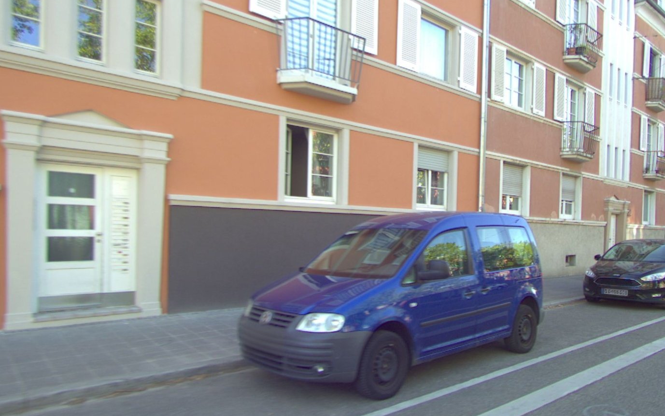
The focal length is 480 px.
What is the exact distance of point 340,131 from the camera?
10.1 metres

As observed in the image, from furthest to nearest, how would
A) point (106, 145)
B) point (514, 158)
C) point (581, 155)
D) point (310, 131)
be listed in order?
point (581, 155) → point (514, 158) → point (310, 131) → point (106, 145)

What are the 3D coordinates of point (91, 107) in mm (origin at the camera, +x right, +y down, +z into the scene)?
(-3450, -1380, 7019)

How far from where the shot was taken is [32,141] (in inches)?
250

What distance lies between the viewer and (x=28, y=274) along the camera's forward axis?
21.0 feet

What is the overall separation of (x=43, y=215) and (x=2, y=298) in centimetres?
117

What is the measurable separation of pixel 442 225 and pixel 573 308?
6.02m

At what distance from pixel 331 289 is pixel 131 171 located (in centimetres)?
444

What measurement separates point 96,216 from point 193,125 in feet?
6.63

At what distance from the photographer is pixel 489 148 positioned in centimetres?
1321

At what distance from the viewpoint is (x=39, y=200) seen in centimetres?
670

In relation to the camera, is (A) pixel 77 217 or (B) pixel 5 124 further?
(A) pixel 77 217

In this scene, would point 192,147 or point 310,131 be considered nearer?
point 192,147

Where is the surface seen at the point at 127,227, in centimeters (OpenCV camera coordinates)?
(-315, 29, 743)

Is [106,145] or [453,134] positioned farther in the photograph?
[453,134]

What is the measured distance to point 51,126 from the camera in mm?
6586

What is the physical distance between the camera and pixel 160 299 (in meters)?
7.51

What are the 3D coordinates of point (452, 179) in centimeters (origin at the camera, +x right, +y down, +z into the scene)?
(310, -70, 1236)

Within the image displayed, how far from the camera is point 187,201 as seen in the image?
25.4 ft

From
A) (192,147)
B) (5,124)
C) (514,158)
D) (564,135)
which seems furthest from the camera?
(564,135)

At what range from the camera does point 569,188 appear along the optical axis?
16758 mm

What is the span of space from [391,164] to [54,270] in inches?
270

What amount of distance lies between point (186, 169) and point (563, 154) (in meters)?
13.1
